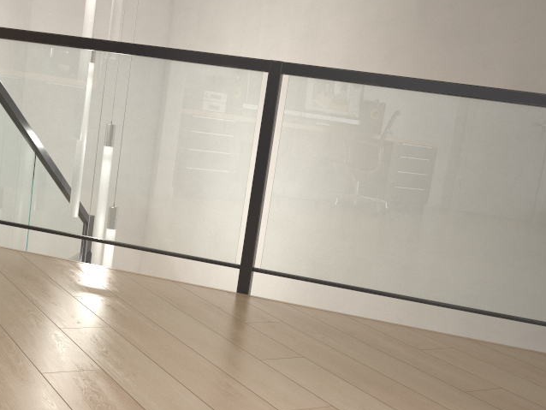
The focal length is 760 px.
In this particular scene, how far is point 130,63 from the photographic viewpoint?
3.32 metres

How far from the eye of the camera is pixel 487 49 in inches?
151

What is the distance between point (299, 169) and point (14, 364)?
5.12ft

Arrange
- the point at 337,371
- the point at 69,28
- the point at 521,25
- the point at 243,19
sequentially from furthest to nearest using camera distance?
the point at 69,28
the point at 243,19
the point at 521,25
the point at 337,371

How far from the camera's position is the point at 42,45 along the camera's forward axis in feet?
11.1

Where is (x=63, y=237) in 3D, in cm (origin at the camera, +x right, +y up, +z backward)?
(-140, -22, -498)

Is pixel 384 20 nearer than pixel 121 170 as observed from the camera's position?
No

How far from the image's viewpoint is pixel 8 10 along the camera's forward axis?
5.63 m

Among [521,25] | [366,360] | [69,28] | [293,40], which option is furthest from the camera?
[69,28]

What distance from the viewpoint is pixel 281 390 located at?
2177 millimetres

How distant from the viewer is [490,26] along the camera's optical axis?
382cm

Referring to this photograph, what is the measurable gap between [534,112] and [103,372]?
77.0 inches

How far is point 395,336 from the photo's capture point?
117 inches

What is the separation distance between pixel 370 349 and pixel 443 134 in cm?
94

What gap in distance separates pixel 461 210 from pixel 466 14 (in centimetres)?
130

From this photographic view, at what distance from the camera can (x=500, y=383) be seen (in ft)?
8.47

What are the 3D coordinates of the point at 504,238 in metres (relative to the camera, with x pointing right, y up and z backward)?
(0.92, -0.14, -3.10)

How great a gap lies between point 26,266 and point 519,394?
200 centimetres

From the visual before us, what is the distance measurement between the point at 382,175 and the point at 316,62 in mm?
1938

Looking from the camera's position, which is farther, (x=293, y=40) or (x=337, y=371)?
(x=293, y=40)

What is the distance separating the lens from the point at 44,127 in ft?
11.2

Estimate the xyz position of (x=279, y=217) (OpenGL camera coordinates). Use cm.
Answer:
(3, -6, -326)

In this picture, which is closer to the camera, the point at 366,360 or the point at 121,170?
the point at 366,360
